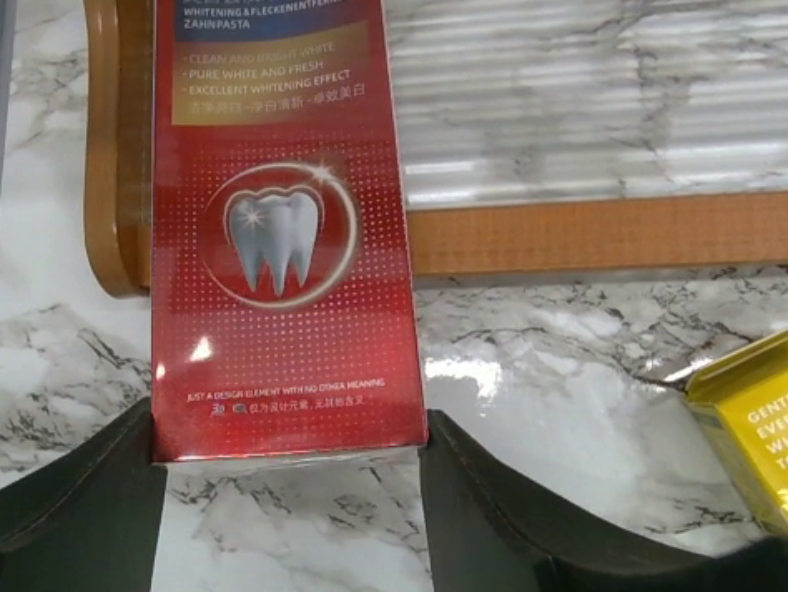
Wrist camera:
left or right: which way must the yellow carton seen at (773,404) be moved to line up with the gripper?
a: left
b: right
a
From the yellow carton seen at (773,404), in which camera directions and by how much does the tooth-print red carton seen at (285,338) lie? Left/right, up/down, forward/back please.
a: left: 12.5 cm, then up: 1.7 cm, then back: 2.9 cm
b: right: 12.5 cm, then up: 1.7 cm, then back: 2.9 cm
a
